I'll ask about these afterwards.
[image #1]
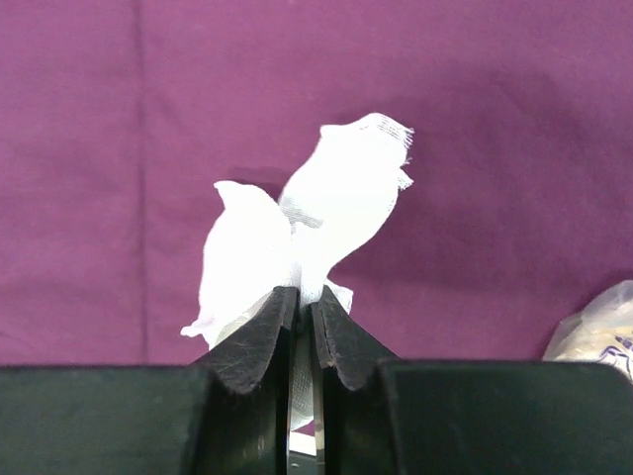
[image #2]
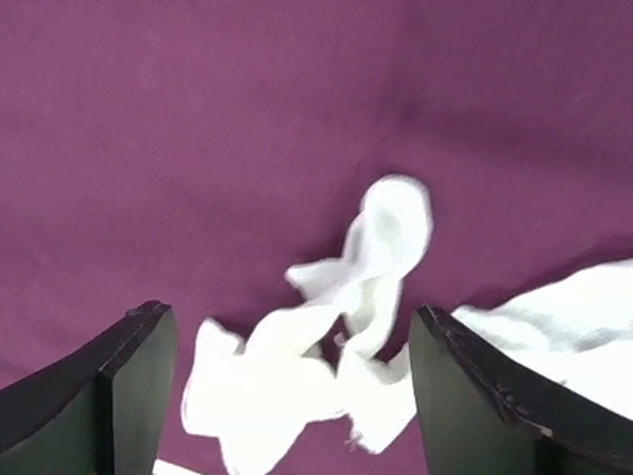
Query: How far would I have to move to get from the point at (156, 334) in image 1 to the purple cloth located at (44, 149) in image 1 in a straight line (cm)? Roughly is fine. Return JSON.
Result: {"estimate_cm": 11}
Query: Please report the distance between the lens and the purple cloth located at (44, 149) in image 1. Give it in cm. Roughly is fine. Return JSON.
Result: {"estimate_cm": 20}
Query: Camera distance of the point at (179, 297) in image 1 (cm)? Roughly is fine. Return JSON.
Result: {"estimate_cm": 22}
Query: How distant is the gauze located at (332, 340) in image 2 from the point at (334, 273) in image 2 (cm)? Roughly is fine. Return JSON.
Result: {"estimate_cm": 3}
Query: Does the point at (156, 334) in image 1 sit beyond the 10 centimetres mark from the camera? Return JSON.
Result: {"estimate": true}
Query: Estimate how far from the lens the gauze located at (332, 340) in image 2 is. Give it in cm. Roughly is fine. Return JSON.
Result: {"estimate_cm": 26}
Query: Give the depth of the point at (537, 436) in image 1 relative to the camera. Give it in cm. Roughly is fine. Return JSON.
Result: {"estimate_cm": 3}
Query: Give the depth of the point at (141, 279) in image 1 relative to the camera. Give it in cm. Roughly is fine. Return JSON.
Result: {"estimate_cm": 22}
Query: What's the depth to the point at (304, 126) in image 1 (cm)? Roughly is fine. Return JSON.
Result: {"estimate_cm": 18}
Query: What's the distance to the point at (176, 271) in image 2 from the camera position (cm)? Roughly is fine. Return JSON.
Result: {"estimate_cm": 27}
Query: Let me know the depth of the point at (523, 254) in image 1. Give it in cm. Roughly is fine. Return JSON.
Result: {"estimate_cm": 18}
